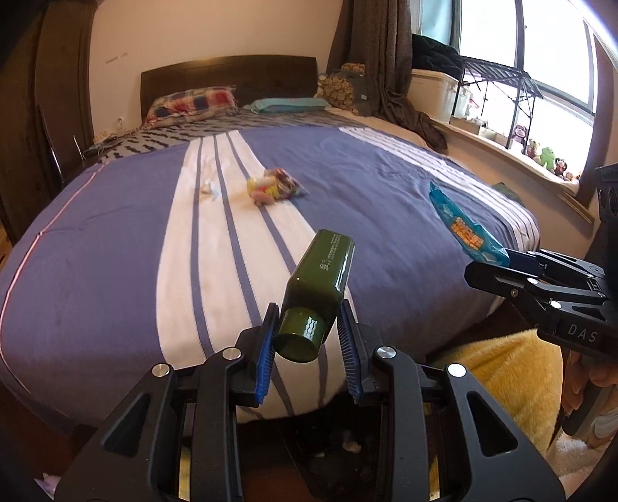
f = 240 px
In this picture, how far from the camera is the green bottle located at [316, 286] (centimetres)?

From where the picture was taken, the green bottle located at [316, 286] is about 10.2 centimetres away.

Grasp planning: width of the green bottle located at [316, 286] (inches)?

The green bottle located at [316, 286] is roughly 1.0 inches across.

